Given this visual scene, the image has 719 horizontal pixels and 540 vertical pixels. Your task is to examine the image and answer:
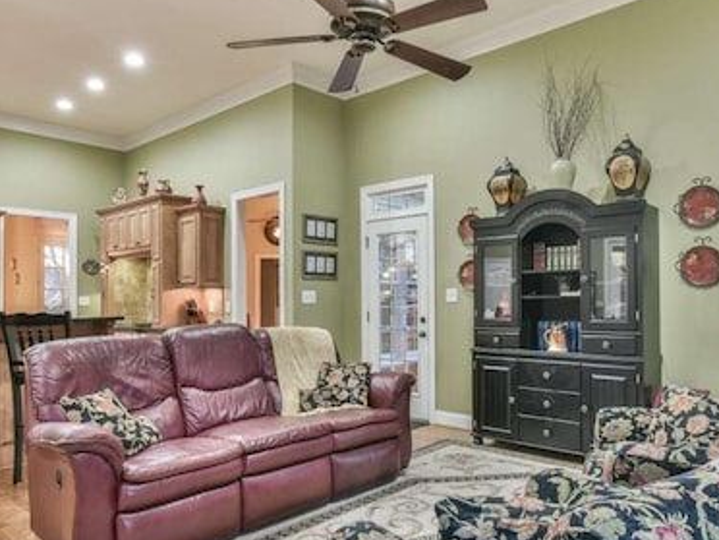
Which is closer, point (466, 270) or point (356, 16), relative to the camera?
point (356, 16)

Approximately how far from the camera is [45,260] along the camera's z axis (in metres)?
8.48

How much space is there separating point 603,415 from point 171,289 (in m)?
5.49

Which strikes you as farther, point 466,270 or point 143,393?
point 466,270

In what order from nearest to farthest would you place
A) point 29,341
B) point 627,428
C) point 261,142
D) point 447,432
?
point 627,428 → point 29,341 → point 447,432 → point 261,142

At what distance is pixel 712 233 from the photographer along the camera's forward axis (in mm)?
3943

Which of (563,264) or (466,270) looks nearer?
(563,264)

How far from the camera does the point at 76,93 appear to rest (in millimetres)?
6968

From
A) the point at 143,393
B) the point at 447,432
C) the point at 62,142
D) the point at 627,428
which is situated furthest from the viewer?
the point at 62,142

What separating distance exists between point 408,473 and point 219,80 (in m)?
4.68

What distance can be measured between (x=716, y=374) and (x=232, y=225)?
507 cm

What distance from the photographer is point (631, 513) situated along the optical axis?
2.69ft

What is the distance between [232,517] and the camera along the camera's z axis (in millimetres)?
3013

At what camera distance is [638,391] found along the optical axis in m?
3.89

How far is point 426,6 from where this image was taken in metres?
2.82

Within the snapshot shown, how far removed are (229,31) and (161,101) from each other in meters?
2.20

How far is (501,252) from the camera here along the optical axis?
478 cm

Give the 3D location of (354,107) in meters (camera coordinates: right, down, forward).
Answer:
(-0.03, -1.78, 6.52)

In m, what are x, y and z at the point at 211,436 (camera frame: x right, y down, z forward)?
(-0.82, 0.94, 3.31)

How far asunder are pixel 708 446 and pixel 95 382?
3.07m

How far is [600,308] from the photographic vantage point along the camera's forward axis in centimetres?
415

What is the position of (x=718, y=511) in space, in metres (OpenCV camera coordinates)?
(0.56, 0.38, 0.85)

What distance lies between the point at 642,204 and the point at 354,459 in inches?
103
